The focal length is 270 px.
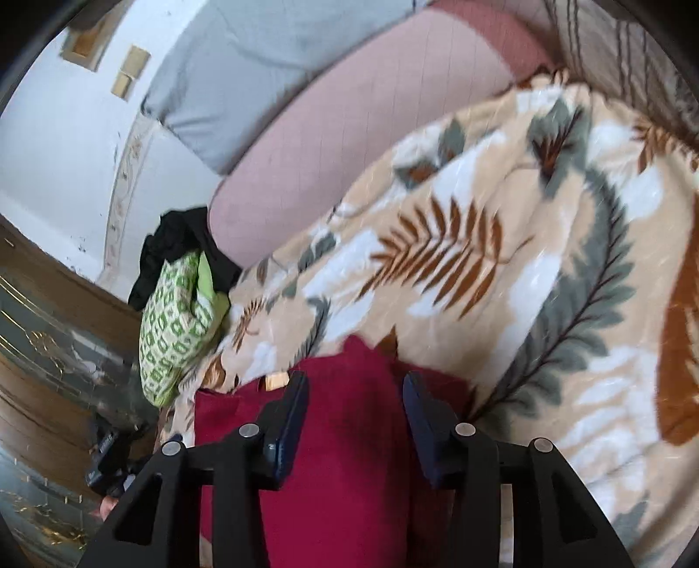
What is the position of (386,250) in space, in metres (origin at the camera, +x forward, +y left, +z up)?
(0.293, -0.039, 0.066)

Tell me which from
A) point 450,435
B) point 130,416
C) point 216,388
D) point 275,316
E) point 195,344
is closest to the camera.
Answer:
point 450,435

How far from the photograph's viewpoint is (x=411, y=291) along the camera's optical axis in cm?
25.5

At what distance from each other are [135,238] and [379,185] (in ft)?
3.412

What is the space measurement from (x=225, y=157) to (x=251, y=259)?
245 millimetres

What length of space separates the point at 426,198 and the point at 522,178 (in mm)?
106

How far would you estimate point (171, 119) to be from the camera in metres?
0.397

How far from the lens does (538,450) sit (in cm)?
6.1

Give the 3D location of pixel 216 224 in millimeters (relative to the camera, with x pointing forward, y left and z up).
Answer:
(514, 294, 186)

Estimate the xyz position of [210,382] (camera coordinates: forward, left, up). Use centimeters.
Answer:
(51.7, 30.6, -15.6)

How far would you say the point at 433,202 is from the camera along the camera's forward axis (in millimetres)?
259

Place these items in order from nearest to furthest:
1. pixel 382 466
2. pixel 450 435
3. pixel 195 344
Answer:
pixel 450 435, pixel 382 466, pixel 195 344

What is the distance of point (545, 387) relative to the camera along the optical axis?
0.440ft

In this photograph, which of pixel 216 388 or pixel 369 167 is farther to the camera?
pixel 216 388

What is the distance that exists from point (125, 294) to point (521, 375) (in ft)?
5.036

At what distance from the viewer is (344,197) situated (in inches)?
14.70

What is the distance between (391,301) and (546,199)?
0.587 ft

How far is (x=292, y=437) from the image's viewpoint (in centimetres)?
8.2

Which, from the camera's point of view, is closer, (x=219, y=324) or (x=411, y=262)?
(x=411, y=262)

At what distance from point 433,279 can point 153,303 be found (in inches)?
26.06

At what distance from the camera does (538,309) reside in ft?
0.499

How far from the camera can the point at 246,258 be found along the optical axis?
51.2cm

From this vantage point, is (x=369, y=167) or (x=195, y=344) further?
(x=195, y=344)
